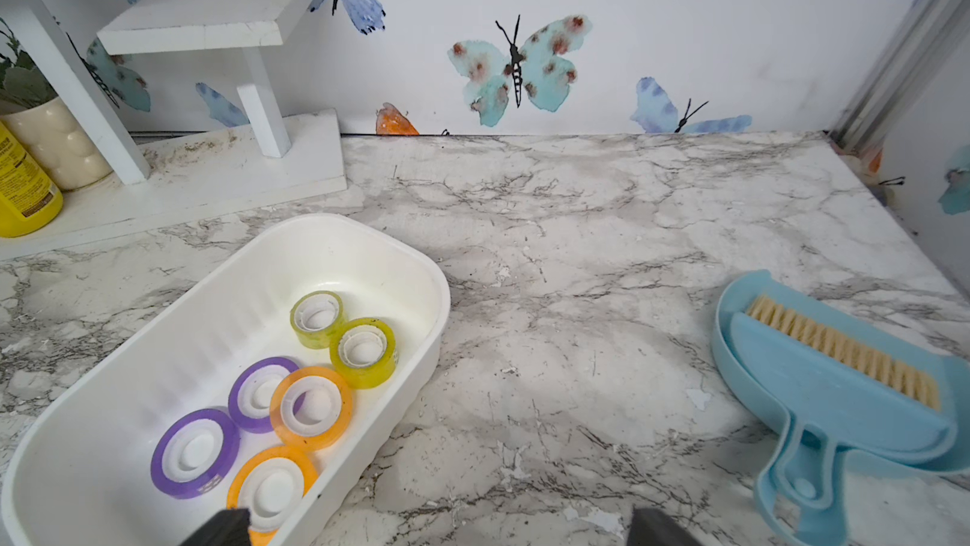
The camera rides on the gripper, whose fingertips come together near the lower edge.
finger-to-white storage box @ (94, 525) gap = 229 millimetres
